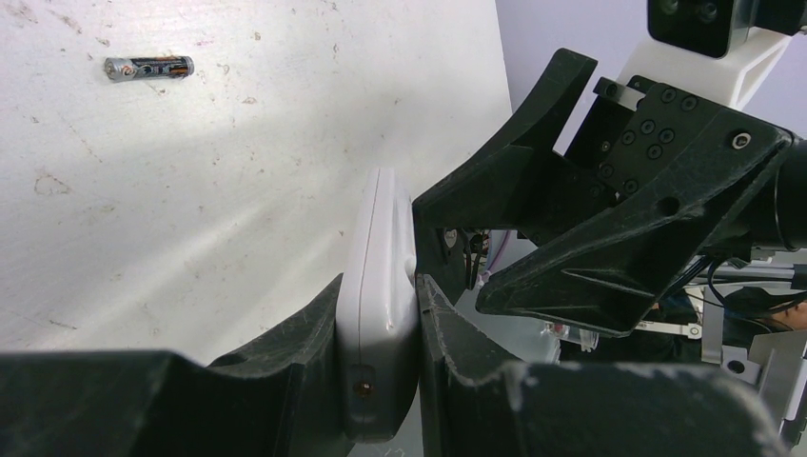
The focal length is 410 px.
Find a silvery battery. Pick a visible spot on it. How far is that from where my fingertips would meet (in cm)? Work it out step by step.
Where the fingertips would meet: at (387, 280), depth ≈ 14.9 cm
Silvery battery: at (138, 67), depth ≈ 20.5 cm
Forward = object depth − fingertip depth = 20.5 − 14.9 = 5.6 cm
Right of the fingertips ≈ -12.7 cm
Down from the fingertips ≈ -10.0 cm
Distance = √(forward² + right² + down²) = √(5.6² + (-12.7)² + (-10.0)²) = 17.1 cm
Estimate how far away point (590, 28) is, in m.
0.64
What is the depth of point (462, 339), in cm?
8.5
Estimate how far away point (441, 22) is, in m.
0.48
